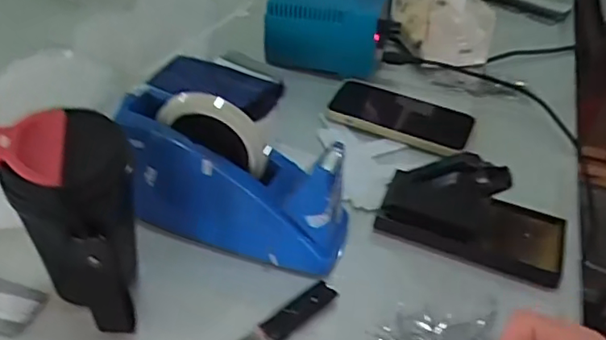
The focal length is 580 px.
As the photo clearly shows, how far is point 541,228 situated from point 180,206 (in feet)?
1.05

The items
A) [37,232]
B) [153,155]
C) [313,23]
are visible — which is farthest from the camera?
[313,23]

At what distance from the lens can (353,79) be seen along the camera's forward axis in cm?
71.0

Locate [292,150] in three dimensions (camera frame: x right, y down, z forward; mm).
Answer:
(-11, -21, 620)

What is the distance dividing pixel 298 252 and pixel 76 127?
0.20m

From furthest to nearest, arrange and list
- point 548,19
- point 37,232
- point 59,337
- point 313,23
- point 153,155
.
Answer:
point 548,19 > point 313,23 > point 153,155 > point 59,337 > point 37,232

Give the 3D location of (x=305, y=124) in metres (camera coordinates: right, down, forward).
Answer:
(0.002, -0.050, 0.629)

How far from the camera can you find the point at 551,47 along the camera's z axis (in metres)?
0.81

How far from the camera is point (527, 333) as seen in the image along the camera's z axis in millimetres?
348

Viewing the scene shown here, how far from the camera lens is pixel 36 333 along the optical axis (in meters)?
0.42

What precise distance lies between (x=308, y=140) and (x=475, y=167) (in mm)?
189

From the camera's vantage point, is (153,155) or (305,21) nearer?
(153,155)

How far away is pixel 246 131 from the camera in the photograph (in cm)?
45.7

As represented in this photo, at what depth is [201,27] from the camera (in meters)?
0.67

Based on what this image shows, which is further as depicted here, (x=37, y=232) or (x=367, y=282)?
(x=367, y=282)

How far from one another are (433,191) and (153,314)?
25.6 centimetres

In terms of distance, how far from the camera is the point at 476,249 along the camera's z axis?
50.7 centimetres

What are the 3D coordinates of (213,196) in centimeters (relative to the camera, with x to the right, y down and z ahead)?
(-7.4, 2.2, 47.4)

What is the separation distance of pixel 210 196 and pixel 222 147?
0.145 ft

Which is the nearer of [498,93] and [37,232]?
[37,232]

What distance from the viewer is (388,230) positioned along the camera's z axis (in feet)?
1.74

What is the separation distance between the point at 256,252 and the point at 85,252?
15.5cm

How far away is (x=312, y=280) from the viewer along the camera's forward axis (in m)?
0.47
